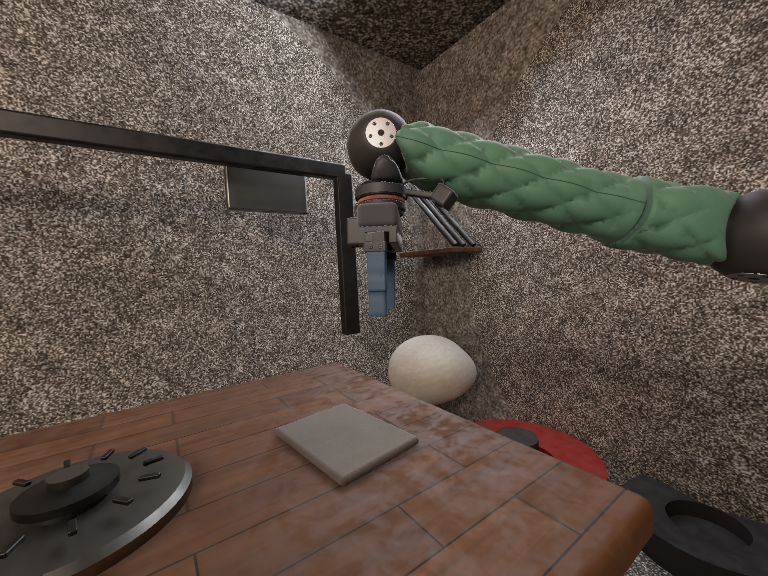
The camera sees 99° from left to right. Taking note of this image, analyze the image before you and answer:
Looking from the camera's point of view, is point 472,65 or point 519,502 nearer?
point 519,502

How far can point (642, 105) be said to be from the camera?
1307mm

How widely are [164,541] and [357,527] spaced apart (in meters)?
0.219

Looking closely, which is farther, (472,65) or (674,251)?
(472,65)

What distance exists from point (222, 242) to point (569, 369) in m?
1.826

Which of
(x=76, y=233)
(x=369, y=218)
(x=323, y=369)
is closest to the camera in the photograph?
(x=369, y=218)

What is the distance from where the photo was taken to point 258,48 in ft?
5.688

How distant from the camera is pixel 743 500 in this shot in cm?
115.4

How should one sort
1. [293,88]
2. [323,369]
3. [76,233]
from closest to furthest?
[323,369] < [76,233] < [293,88]

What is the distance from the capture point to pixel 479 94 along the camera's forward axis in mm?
1923

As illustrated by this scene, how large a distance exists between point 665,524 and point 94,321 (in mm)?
2289

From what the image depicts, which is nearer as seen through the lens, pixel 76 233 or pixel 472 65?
pixel 76 233

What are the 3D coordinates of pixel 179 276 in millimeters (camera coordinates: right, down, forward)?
(-958, -54, 1543)

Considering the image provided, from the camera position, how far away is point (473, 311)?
2071 mm

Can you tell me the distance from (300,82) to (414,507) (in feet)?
6.925

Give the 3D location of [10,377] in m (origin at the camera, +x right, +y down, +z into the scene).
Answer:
(-1.402, 0.336, 1.236)

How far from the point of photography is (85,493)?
396 millimetres

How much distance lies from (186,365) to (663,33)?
2413 mm

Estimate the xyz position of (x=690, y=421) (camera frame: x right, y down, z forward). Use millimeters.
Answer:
(1168, 509, 1255)

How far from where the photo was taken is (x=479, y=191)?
16.33 inches

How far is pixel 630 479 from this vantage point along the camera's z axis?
4.484ft

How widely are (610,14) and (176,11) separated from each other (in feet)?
6.279

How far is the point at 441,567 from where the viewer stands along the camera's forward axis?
1.062 feet
